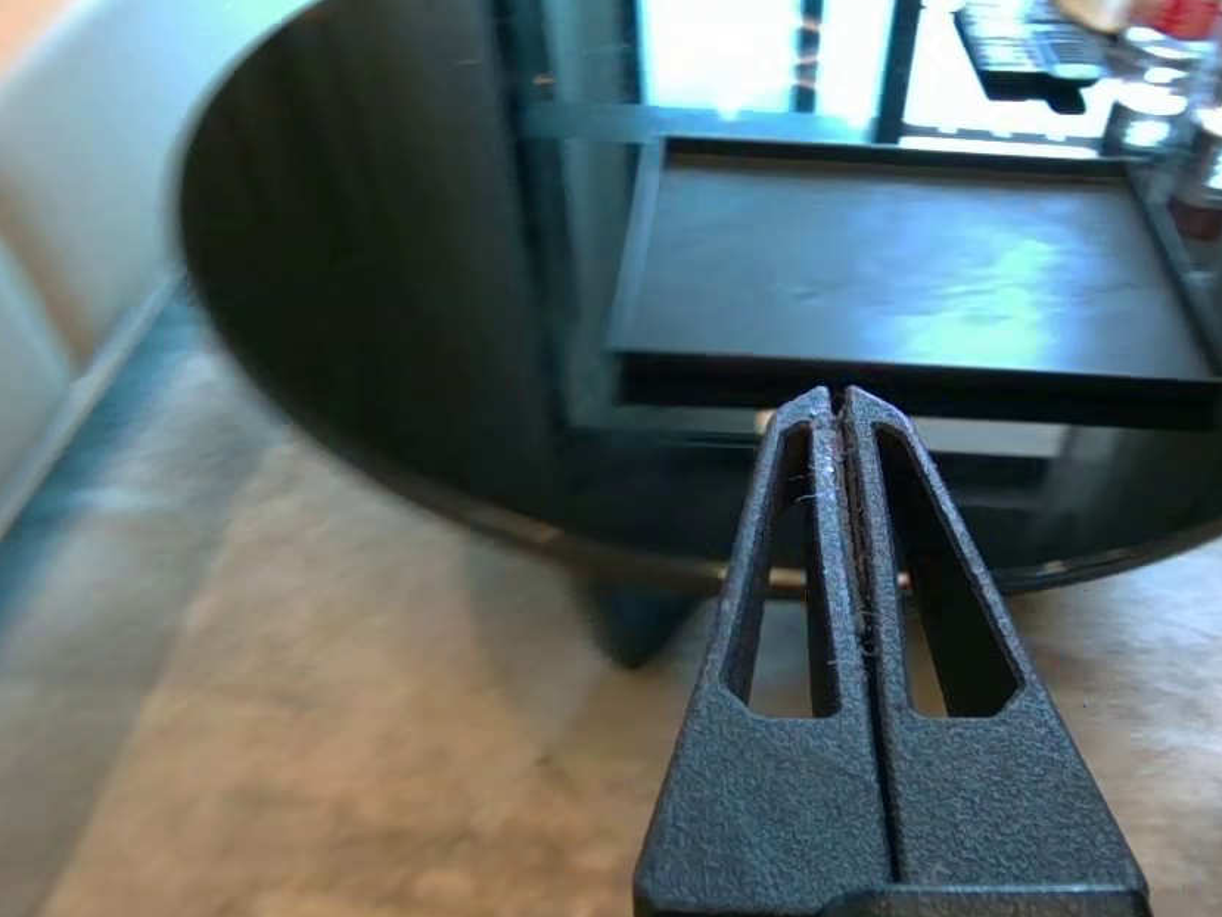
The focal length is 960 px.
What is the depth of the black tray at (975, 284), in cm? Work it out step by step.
Actual size ≈ 36.7 cm
Edge pixels: (622, 268), (1204, 295)
Apparent size = √((1204 - 622)² + (295 - 268)²) = 583 px
Distance from the camera = focal length · actual size / apparent size = 960 · 36.7 / 583 = 60.4 cm
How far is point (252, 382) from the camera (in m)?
0.528
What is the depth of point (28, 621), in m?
0.948
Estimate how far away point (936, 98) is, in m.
0.801
